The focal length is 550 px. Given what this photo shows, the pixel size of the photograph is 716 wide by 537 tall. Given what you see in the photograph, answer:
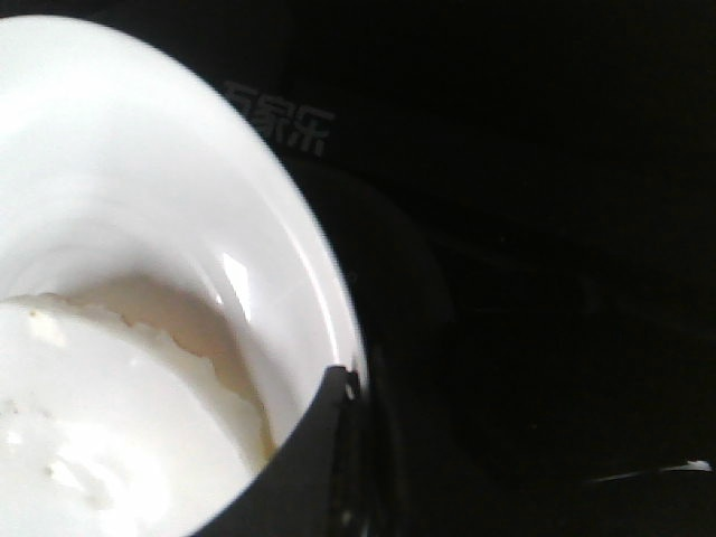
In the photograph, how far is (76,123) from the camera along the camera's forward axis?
14.3 centimetres

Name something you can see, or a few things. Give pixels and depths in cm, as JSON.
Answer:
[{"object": "egg", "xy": [102, 425], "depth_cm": 14.5}, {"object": "plate", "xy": [169, 147], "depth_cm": 13.7}]

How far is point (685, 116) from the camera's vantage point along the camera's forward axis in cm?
15.7

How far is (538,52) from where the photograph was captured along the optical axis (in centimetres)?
16.9

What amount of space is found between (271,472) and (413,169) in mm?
122

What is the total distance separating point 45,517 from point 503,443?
0.423 ft

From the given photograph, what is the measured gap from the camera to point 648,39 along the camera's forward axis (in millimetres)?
161

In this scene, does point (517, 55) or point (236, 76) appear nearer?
point (517, 55)

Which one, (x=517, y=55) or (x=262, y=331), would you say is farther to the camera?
(x=517, y=55)

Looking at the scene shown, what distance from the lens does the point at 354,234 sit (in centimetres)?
18.0

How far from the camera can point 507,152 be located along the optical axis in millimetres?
170

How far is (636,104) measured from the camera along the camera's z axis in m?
0.161

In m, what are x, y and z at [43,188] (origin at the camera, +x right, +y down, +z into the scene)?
(-0.086, -0.019, 0.154)

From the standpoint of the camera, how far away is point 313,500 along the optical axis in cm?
6.8

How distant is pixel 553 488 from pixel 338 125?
5.09 inches

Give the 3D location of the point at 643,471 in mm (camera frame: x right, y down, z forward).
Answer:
(80, 60, 153)

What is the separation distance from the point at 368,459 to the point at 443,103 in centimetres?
12.2

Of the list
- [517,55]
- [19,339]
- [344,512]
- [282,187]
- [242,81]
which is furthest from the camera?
[242,81]
